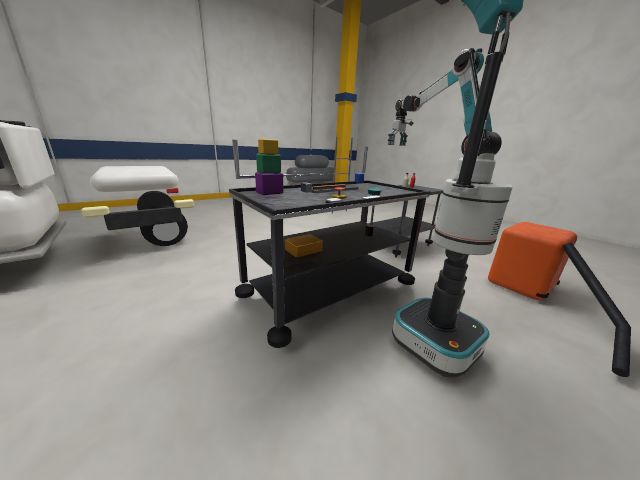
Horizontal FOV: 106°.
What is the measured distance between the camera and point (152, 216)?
2.32m

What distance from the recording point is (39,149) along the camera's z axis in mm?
2264

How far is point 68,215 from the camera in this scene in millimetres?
3910

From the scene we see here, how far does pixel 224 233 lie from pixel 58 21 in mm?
3959

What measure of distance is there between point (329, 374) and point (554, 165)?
5.18m

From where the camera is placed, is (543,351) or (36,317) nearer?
(543,351)

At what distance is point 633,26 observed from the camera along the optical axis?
3241 mm

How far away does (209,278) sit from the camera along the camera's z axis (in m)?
2.28

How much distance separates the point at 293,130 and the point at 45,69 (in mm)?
4287

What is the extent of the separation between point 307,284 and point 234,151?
3.583 feet

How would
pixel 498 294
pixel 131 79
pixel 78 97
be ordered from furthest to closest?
1. pixel 131 79
2. pixel 78 97
3. pixel 498 294

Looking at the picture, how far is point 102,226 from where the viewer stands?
11.453 feet

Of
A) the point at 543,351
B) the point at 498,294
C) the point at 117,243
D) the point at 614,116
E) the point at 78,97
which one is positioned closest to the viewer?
the point at 543,351

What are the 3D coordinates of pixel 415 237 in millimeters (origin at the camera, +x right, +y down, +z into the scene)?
(810, -21, 2048)

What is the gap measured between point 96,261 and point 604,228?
6880 millimetres

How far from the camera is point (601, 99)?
3566 mm

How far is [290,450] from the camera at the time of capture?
1.02m

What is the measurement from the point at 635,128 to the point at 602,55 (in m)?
1.16

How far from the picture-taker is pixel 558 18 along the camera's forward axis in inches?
147.99

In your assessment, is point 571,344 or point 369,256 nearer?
point 571,344

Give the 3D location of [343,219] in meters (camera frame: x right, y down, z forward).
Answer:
(0.423, -0.369, 4.352)

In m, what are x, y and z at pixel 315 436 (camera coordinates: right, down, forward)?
(-0.020, 0.870, 1.070)

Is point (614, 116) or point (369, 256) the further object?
point (614, 116)
